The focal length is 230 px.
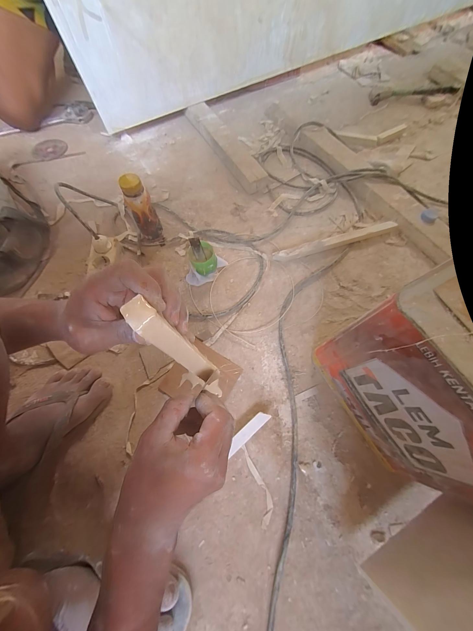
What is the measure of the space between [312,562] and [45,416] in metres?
0.46

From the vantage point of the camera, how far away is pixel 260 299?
0.49 m

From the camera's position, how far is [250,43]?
0.65 metres

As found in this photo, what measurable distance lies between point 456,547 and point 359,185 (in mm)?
682

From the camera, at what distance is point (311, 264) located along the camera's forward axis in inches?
20.74

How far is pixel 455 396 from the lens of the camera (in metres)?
0.20

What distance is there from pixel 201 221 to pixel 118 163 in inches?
12.89

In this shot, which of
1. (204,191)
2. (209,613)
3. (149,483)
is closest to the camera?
(149,483)

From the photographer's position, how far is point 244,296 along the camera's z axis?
496 millimetres

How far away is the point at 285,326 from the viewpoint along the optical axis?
1.553 feet

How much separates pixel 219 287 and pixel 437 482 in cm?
45.2

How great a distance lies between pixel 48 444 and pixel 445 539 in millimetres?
545

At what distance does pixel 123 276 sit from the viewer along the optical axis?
169mm

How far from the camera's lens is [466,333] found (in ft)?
0.68

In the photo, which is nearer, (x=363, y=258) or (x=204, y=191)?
(x=363, y=258)

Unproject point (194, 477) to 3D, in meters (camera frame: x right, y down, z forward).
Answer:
(-0.032, 0.122, 0.172)

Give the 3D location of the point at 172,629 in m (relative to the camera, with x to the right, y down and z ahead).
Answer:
(-0.083, 0.407, 0.295)

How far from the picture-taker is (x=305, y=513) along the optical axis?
0.36 meters

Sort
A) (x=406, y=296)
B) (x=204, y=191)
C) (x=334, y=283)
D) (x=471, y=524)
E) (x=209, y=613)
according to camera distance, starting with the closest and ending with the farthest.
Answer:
(x=406, y=296) → (x=471, y=524) → (x=209, y=613) → (x=334, y=283) → (x=204, y=191)

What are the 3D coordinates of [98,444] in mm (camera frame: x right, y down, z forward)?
(-238, 222, 392)

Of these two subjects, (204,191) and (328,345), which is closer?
(328,345)

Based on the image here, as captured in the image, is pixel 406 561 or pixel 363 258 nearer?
pixel 406 561

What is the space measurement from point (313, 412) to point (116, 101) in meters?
0.90
